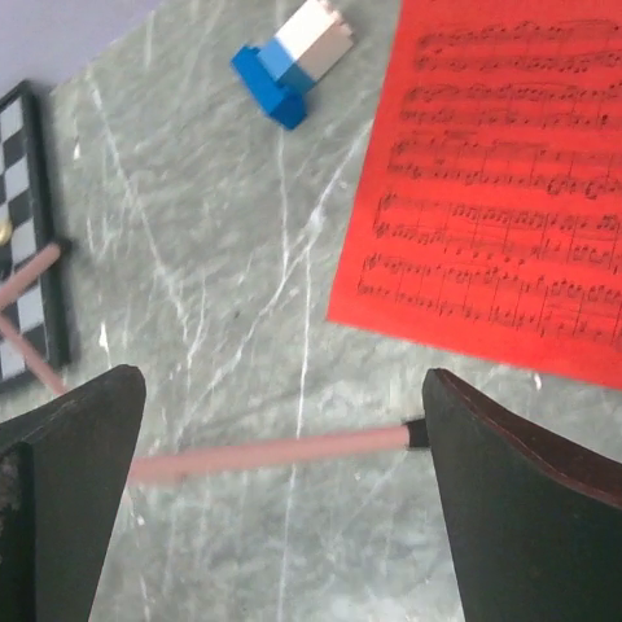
1. What is the fingertip distance to the red page?
1: 10.2 inches
2: 47.8 inches
3: 22.1 inches
4: 4.7 inches
1: 10.2 inches
